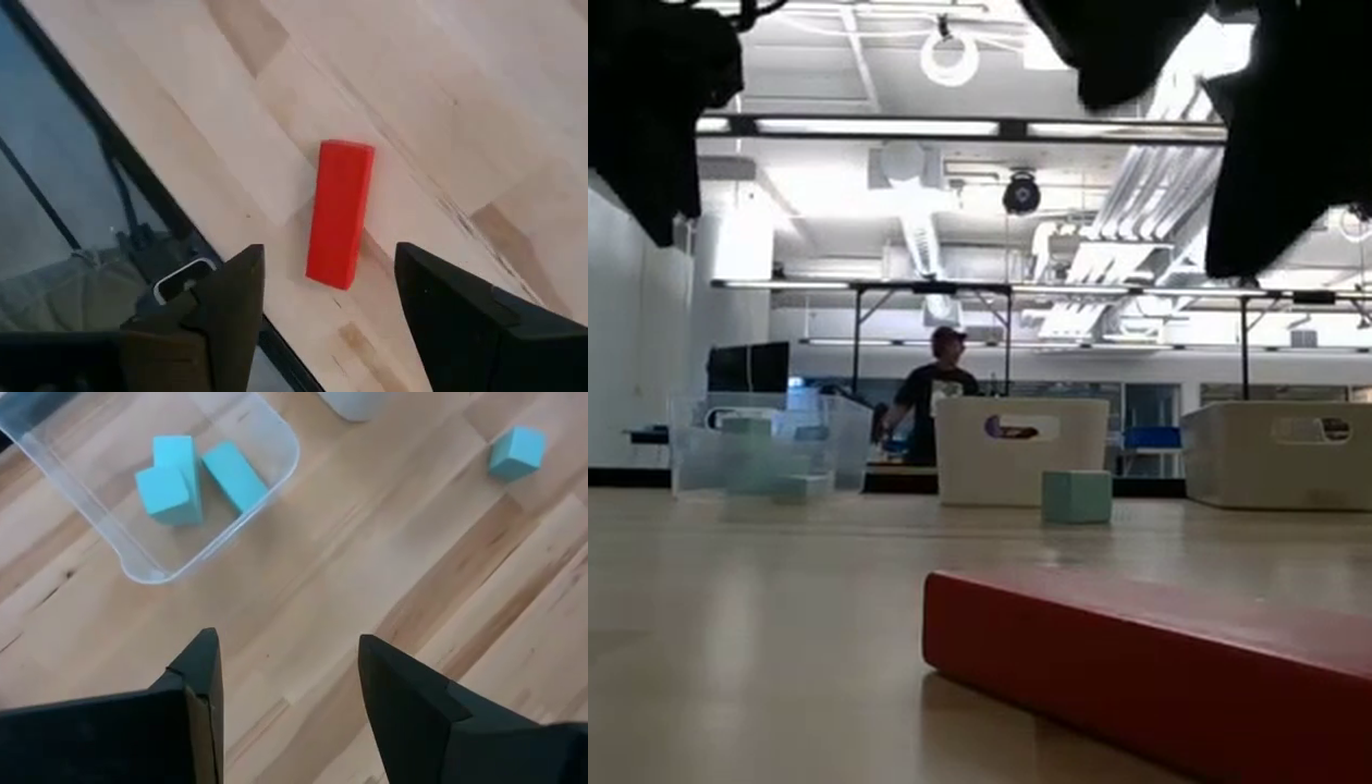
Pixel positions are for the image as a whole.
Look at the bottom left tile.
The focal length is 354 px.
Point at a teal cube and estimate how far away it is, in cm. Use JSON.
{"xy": [515, 452], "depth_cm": 29.8}
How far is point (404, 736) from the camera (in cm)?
7.5
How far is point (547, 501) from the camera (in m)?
0.331
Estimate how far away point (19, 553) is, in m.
0.283
